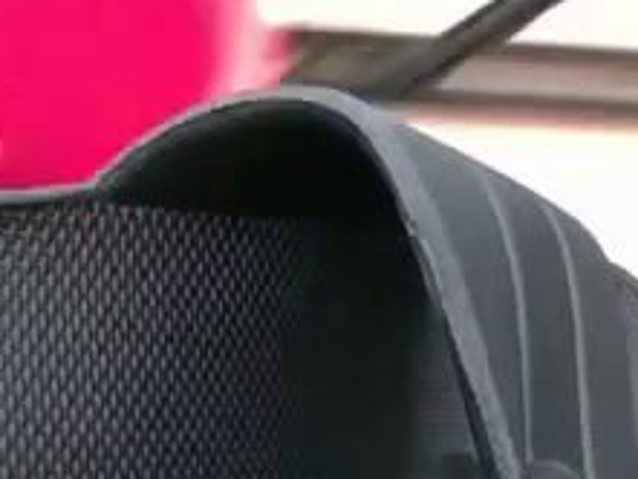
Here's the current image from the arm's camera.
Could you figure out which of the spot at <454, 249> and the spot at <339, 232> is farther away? The spot at <339, 232>
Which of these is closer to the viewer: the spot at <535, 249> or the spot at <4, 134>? The spot at <535, 249>
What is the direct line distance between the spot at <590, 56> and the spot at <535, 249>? 24.7 inches
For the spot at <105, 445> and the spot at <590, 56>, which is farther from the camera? The spot at <590, 56>
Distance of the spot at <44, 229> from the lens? 5.7 inches
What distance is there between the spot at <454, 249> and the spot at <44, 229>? 2.6 inches
